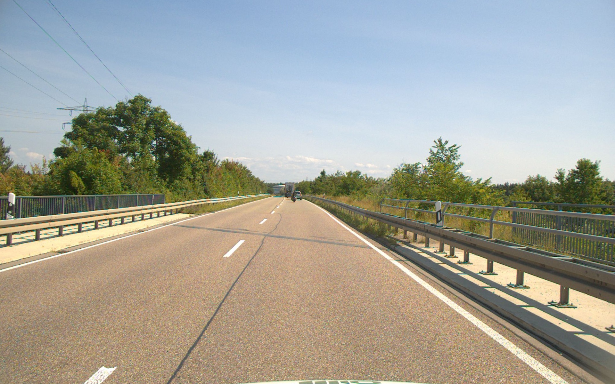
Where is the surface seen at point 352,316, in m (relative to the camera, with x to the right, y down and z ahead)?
(0.50, 1.52, 6.44)

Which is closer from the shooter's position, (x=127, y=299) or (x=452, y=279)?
(x=127, y=299)

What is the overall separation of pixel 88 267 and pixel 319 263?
4.65 m

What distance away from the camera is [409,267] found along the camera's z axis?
35.0 feet

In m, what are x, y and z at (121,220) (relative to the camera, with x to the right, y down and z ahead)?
(-8.21, 1.32, 22.28)

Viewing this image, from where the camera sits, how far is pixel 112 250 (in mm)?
13153

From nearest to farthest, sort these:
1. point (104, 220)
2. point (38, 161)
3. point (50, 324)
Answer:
point (50, 324) → point (104, 220) → point (38, 161)

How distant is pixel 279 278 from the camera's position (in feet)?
29.8

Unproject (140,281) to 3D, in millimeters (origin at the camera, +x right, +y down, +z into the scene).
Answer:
(-2883, 1488, 8686)

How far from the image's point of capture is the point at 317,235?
60.1 ft

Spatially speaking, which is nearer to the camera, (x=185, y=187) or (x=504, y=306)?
(x=504, y=306)

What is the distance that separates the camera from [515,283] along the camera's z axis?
8.53m

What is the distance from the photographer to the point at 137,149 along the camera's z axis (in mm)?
36688

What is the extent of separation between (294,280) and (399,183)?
1783 inches

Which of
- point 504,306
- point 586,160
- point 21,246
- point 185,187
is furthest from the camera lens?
point 586,160

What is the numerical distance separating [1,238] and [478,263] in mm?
11803

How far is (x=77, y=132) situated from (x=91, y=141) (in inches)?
49.2

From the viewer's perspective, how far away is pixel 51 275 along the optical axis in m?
9.24

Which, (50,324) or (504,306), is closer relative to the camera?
(50,324)

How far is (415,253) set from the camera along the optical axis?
40.9 ft

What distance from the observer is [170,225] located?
22.5 m

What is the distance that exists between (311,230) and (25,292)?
13.9 m

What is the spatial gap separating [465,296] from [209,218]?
22.6 metres
